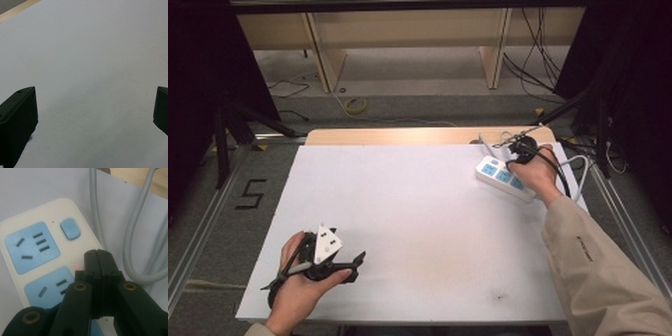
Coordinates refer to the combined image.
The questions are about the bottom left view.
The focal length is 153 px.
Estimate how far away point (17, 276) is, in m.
0.112
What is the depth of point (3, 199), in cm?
16.5
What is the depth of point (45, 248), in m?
0.117
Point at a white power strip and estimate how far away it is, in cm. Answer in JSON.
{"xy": [40, 255], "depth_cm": 11.6}
